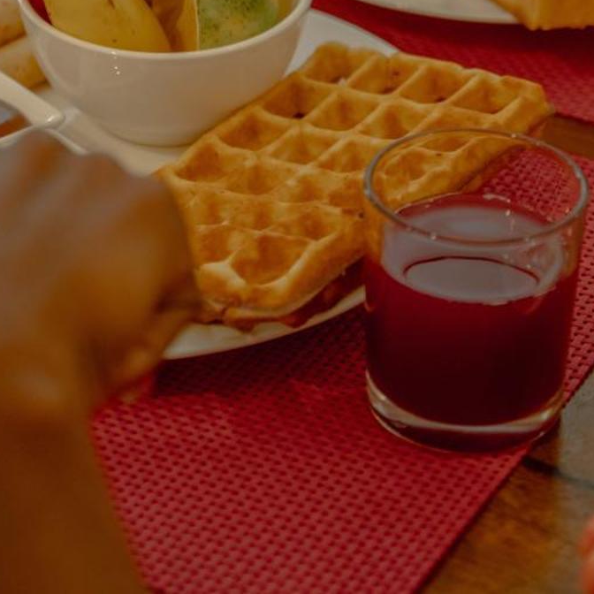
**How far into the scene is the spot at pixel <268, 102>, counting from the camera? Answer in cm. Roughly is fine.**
Close to 102 centimetres.

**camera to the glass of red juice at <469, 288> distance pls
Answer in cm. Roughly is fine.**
That's 87 centimetres.

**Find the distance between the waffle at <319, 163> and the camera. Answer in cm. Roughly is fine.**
Looks like 98 centimetres.

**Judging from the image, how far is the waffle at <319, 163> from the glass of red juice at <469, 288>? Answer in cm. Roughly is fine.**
My estimate is 13 centimetres.

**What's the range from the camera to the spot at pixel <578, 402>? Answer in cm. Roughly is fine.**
Maybe 91 centimetres.

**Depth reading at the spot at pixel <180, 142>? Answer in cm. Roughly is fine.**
Roughly 102 centimetres from the viewpoint.

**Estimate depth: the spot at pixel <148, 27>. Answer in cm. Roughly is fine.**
Around 100 centimetres.

